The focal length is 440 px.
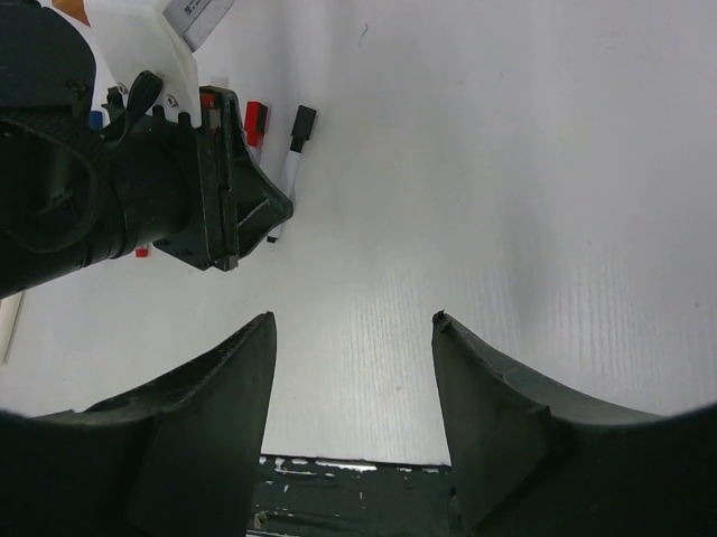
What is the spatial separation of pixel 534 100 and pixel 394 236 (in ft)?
0.404

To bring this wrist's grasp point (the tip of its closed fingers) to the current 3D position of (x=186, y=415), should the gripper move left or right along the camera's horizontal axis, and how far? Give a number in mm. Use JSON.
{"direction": "left", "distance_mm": 26}

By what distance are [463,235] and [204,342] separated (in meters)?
0.227

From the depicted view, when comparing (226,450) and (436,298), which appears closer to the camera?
(226,450)

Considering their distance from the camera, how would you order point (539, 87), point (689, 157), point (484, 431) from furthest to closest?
point (539, 87), point (689, 157), point (484, 431)

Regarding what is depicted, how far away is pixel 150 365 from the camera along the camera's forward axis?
385 millimetres

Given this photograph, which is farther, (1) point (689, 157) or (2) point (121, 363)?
(2) point (121, 363)

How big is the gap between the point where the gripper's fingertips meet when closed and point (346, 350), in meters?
0.172

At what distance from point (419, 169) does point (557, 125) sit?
0.088m

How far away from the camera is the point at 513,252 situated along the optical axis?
0.903 feet

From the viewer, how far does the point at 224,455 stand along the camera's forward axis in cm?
9.0

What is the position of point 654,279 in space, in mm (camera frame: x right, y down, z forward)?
(169, 5, 247)

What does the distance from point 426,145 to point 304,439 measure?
232 mm

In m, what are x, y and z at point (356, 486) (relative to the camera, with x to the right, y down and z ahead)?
(-0.001, 0.155, 0.311)

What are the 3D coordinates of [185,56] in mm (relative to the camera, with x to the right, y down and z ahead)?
(-77, -95, 193)

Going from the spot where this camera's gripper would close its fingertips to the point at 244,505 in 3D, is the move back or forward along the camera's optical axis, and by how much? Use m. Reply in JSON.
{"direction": "back", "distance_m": 0.043}

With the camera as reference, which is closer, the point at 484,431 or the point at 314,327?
the point at 484,431

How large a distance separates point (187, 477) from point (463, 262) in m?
0.239

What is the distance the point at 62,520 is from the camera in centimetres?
4.7

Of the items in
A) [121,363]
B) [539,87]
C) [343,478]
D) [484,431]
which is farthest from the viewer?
[121,363]

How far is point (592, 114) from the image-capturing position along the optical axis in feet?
0.850

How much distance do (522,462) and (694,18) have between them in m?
0.291

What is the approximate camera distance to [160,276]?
38.1 centimetres

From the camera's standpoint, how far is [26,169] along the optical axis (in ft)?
0.445

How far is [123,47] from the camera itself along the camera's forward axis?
20.0 cm

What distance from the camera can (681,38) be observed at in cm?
24.3

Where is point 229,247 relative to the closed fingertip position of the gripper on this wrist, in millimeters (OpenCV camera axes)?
(-72, -29, 99)
